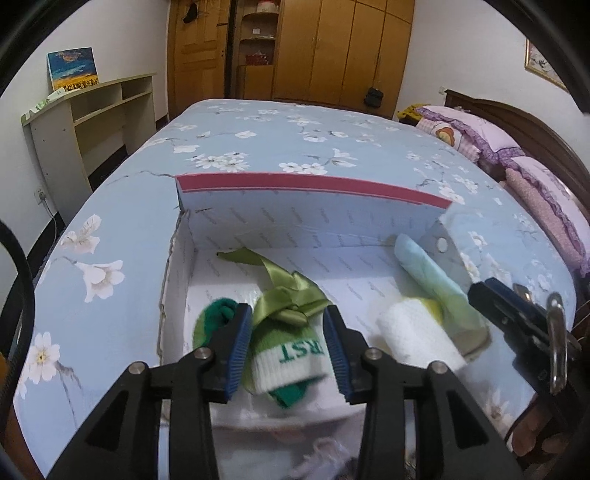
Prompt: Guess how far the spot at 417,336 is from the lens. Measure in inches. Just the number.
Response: 5.5

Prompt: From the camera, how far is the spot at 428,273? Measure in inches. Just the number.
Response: 7.4

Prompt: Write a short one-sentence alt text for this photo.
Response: A black gripper reaches toward an open box of folded fabric items on a bed with a blue floral cover.

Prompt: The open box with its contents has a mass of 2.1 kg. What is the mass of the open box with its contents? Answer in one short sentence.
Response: The open box with its contents has a mass of 2.1 kg.

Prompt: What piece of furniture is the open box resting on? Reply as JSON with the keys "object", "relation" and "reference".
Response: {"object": "open box", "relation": "on", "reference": "bed"}

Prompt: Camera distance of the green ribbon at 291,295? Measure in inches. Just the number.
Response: 6.4

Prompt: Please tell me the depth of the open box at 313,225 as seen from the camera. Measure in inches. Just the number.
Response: 8.7

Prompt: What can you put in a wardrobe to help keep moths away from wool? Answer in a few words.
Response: Cedar blocks or lavender sachets

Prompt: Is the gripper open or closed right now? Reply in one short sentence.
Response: The gripper is open.

